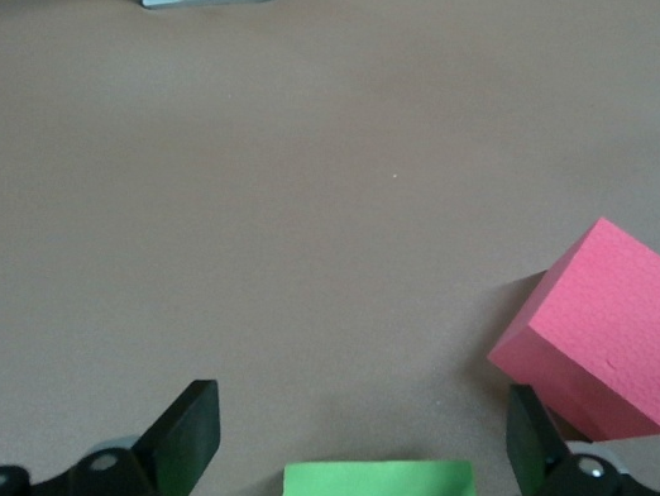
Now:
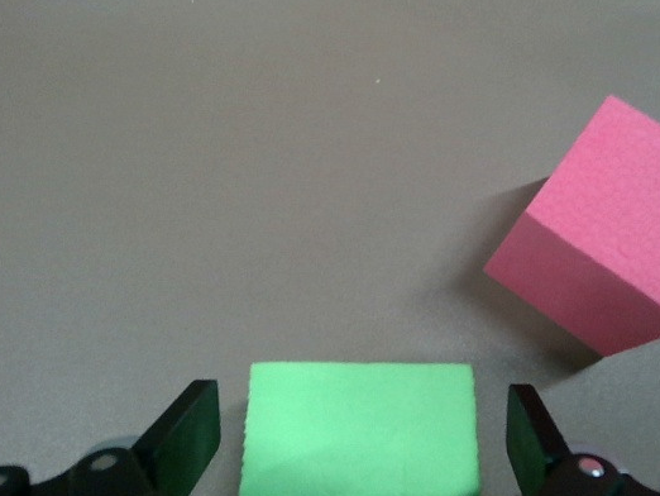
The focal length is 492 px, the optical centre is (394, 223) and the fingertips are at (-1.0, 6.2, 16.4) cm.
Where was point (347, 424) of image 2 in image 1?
out of view
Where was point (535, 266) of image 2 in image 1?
[534, 364]
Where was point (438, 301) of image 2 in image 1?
[446, 386]
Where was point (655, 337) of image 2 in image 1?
[638, 435]
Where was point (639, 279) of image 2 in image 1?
[624, 388]
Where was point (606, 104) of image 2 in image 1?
[598, 225]
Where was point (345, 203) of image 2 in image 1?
[364, 290]
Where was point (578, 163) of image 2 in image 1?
[573, 281]
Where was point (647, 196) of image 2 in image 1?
[632, 312]
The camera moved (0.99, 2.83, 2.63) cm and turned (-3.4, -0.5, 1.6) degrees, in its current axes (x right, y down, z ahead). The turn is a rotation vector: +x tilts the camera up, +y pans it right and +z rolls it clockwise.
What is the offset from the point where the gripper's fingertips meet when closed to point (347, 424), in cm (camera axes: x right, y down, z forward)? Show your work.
In image 1: out of view, so can't triangulate
Estimated depth ≈ 12.5 cm
Right of the camera = (x − centre x) × depth ÷ focal length = (347 − 394) × 12.5 ÷ 492 = -1.2 cm
Down from the camera = (y − centre y) × depth ÷ focal length = (424 − 223) × 12.5 ÷ 492 = 5.1 cm
From the fingertips = (right, down, depth) − fingertips = (-1.2, 5.1, 12.5) − (-1.0, 6.2, 16.4) = (-0.2, -1.1, -3.9) cm
Between the fingers? maybe
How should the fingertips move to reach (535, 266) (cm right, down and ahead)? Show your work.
In image 1: (534, 364)
Lens distortion: small
Without the rotation = (534, 364) rotated by (3.4, 0.5, -1.6) degrees = (540, 329)
Shift in y = 329 − 266 = 63 px
Pixels from centre = 329 − 223 = 106 px
Depth = (focal length × move down − pixels from centre × move ahead) ÷ shift = (492 × 2.83 − 106 × 2.63) ÷ 63 = (1392.36 − 278.78) ÷ 63 = 1113.58 ÷ 63 = 17.7 cm
Right of the camera = (x − centre x) × depth ÷ focal length = (535 − 394) × 17.7 ÷ 492 = 5.1 cm
Down from the camera = (y − centre y) × depth ÷ focal length = (266 − 223) × 17.7 ÷ 492 = 1.5 cm
From the fingertips = (right, down, depth) − fingertips = (5.1, 1.5, 17.7) − (-1.0, 6.2, 16.4) = (6.1, -4.7, 1.3) cm
Between the fingers? no
